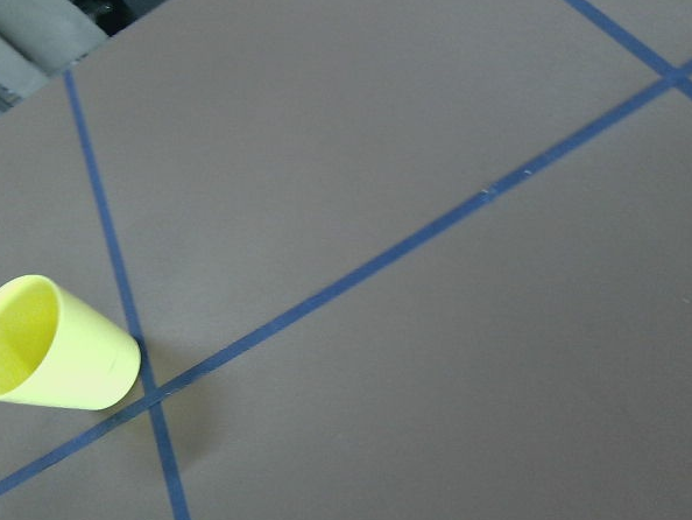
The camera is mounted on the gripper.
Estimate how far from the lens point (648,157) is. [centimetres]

32.3 centimetres

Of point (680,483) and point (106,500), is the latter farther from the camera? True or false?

true

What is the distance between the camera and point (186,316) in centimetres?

38.5 centimetres

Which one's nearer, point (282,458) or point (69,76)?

point (282,458)

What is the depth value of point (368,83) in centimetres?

42.4 centimetres

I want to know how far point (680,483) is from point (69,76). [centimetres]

62.5 centimetres

